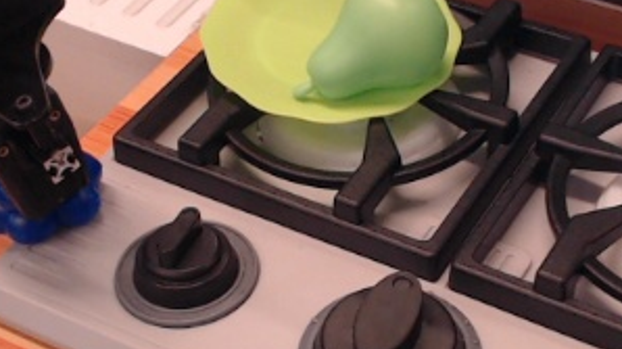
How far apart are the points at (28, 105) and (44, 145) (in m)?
0.01
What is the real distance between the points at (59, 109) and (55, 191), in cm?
4.2
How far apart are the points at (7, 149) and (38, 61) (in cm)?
3.0
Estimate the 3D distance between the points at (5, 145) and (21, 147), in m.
0.006
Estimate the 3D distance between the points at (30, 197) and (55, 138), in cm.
3.7
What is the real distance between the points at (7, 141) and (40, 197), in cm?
4.0
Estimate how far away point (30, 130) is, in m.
0.38
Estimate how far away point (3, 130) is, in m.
0.40
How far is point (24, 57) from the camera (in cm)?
39.4
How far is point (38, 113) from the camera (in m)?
0.38
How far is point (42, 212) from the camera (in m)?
0.43
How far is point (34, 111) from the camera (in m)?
0.38
